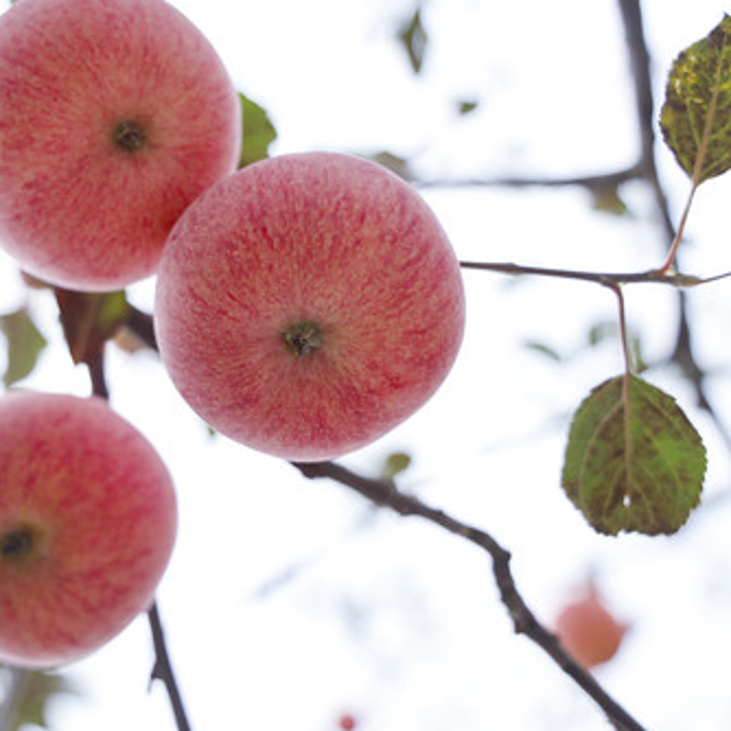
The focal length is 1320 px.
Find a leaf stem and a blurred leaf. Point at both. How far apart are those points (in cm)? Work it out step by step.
Leaf stem: pixel (679, 235), depth ≈ 32.9 cm
Blurred leaf: pixel (712, 103), depth ≈ 31.8 cm
Gap in the image plane ≈ 3.1 cm
Depth gap = 32.9 - 31.8 = 1.1 cm
Straight-line distance = sqrt(gap in the image plane^2 + depth gap^2) = sqrt(3.1^2 + 1.1^2) = 3.3 cm
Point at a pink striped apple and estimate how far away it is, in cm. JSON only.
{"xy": [309, 305], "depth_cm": 30.6}
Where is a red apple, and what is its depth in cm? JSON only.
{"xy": [90, 130], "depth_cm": 32.3}
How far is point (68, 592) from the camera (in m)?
0.340
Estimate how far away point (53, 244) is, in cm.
33.2
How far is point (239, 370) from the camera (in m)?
0.312
